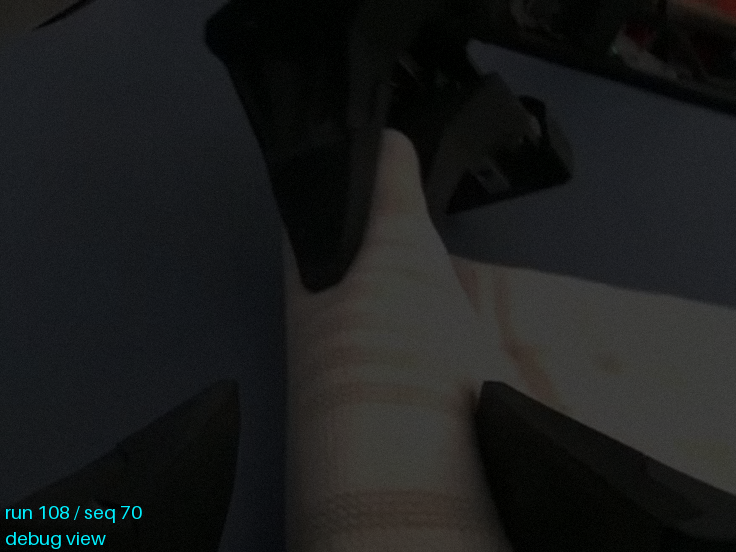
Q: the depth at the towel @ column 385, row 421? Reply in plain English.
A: The camera is separated from the towel @ column 385, row 421 by 9.5cm.
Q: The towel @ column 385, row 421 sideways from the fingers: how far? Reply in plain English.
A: In the left-right direction, the towel @ column 385, row 421 is displaced from the claw by 0.3cm right.
